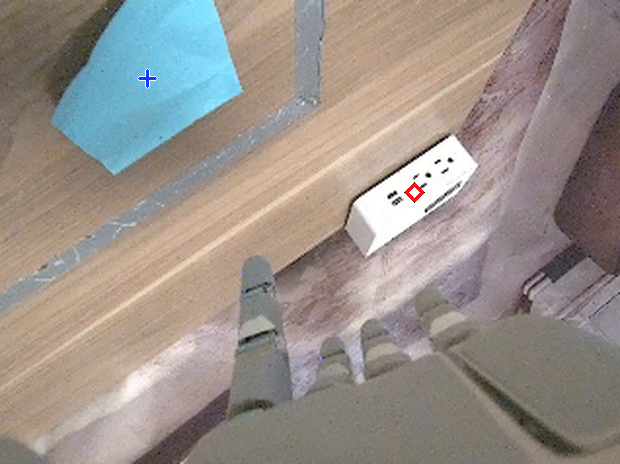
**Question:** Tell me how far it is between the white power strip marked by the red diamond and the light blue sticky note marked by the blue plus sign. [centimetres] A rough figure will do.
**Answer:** Straight line: 37 cm.

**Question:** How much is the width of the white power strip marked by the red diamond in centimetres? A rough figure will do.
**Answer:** The white power strip marked by the red diamond: about 6 cm.

